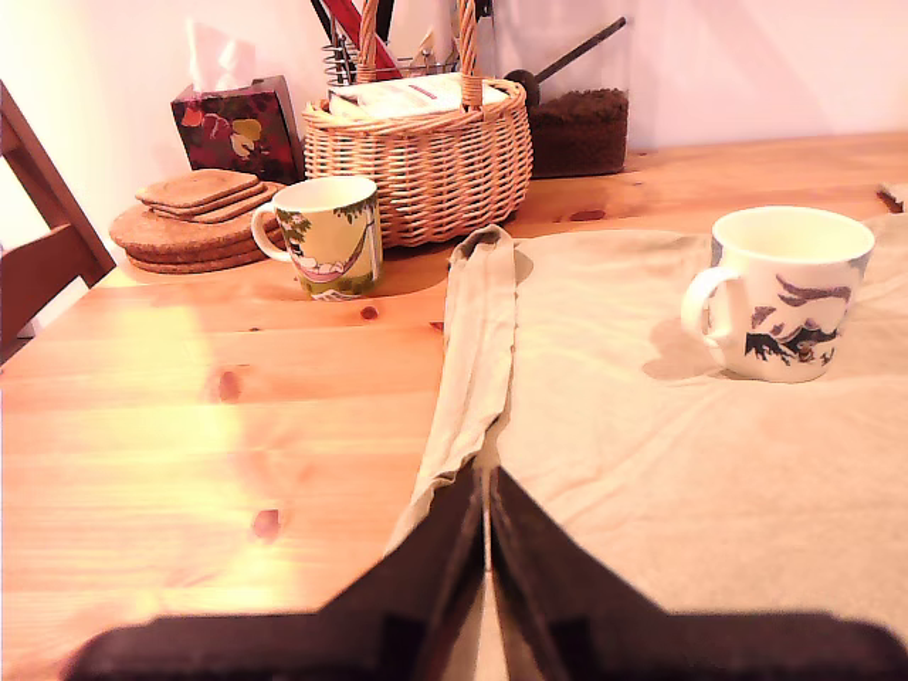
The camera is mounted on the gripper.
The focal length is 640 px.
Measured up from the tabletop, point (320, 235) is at 6.2 cm.
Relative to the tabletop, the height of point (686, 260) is 1.9 cm.
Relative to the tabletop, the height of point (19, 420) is 0.0 cm.
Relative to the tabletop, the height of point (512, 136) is 8.1 cm.
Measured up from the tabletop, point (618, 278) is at 1.8 cm.
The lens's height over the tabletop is 23.1 cm.
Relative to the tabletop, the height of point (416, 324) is 0.0 cm.
